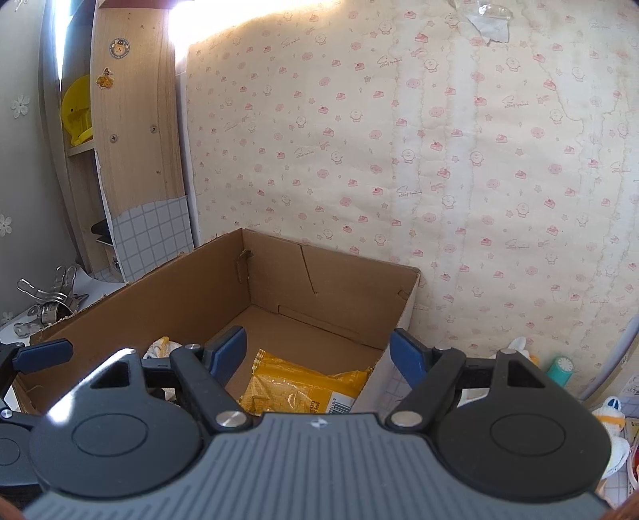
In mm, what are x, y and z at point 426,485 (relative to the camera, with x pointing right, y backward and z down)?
(18, -37, 37)

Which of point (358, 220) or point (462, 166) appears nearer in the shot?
point (462, 166)

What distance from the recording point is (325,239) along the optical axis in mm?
321

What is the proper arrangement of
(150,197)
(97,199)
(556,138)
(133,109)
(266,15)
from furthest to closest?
(97,199), (150,197), (133,109), (266,15), (556,138)

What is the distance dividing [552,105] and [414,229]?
0.171 metres

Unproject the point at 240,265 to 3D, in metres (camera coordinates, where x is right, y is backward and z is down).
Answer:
(-0.104, -0.374, 0.005)

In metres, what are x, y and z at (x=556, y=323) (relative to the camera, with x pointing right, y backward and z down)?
(0.232, -0.220, 0.061)

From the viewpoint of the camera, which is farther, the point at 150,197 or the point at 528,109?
the point at 150,197

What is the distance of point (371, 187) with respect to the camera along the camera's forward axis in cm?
26.6

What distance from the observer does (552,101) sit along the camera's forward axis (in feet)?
0.494

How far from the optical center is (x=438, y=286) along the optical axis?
0.900 feet

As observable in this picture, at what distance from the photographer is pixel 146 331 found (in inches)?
10.25

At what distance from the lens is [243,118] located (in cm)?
30.5

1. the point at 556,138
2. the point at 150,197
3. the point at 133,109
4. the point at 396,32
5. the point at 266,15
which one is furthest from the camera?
the point at 150,197

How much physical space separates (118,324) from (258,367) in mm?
142

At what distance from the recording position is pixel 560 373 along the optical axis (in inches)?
8.31

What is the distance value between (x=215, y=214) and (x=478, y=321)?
35.4 cm

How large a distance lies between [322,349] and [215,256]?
6.54 inches

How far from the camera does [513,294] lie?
0.768 ft

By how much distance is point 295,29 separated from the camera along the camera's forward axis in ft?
0.754

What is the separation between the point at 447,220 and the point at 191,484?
10.11 inches

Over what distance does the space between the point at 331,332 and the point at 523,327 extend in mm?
223

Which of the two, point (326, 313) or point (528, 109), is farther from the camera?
point (326, 313)
